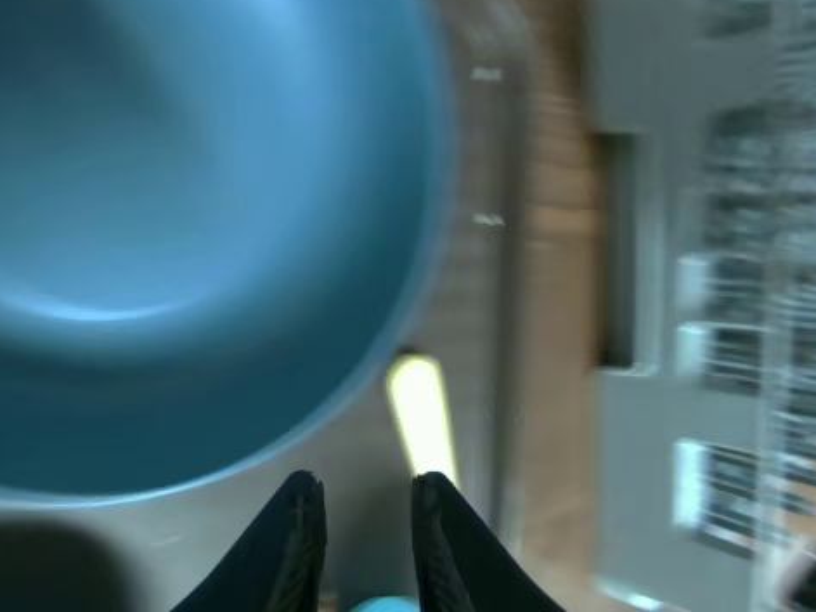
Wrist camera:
fingers -> the bowl seen at <99, 214>: lateral, vertical, depth?

84 millimeters left; 18 millimeters up; 102 millimeters forward

